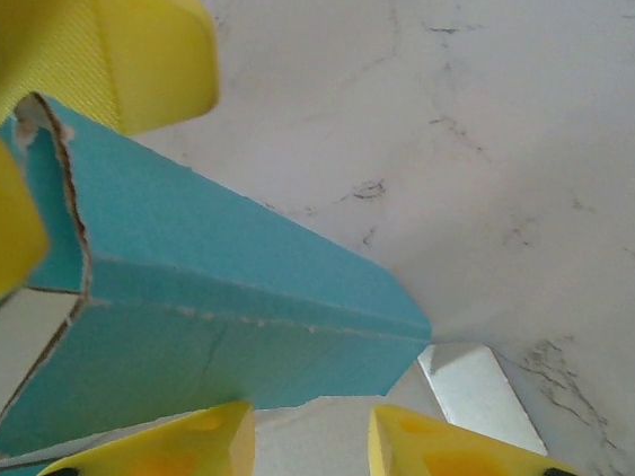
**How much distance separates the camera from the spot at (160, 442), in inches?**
2.8 in

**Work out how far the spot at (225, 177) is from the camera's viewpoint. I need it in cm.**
22.3 cm

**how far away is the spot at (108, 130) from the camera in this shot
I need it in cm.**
6.4 cm

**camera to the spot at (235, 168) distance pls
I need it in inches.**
8.7 in

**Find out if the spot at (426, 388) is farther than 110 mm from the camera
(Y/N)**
Y

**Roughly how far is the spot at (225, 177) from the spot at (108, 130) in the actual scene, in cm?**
16.1 cm

